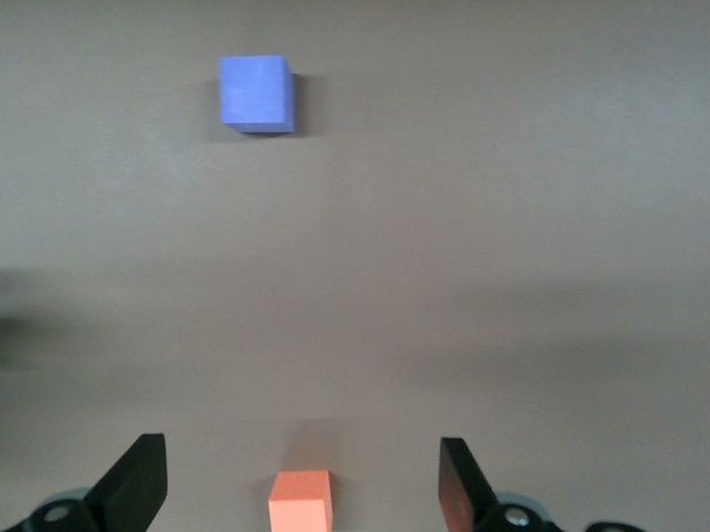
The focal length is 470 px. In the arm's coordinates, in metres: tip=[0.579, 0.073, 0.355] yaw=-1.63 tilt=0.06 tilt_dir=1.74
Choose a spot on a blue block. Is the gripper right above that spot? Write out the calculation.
Blue block: pixel (255, 82)
Spot straight below the gripper: (344, 288)
Offset right in the picture ≈ -0.076 m
Offset up in the picture ≈ 0.203 m
Picture right, in the arm's axes = (cos(yaw), sin(yaw)) = (cos(-1.63), sin(-1.63)) = (-0.059, -0.998)
Picture up, in the arm's axes = (-sin(yaw), cos(yaw)) = (0.998, -0.059)
Move = offset right * picture right + offset up * picture up = -0.076 * (-0.059, -0.998) + 0.203 * (0.998, -0.059) = (0.207, 0.064) m
Target = tip + move = (0.579, 0.073) + (0.207, 0.064) = (0.786, 0.137) m
Distance to move = sqrt(0.207^2 + 0.064^2) = 0.217 m
Lined up (within 0.02 m)? 0.217 >= 0.02, so no
